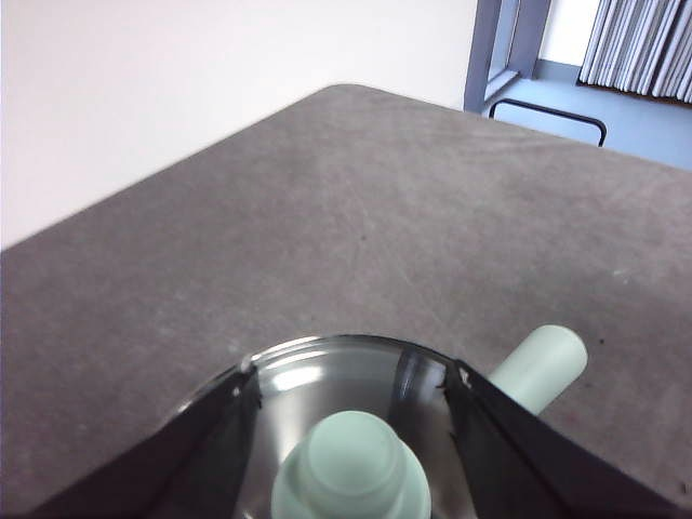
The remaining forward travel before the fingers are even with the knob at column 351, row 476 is 0.2 inches.
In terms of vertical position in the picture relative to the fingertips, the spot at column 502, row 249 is further up.
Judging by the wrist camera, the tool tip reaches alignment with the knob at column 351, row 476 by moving down.
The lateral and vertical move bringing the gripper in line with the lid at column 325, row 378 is 0.6 inches to the left and 2.4 inches down.
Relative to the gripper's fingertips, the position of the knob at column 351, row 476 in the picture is lower.
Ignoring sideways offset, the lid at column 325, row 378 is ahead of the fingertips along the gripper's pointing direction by 3.6 inches.
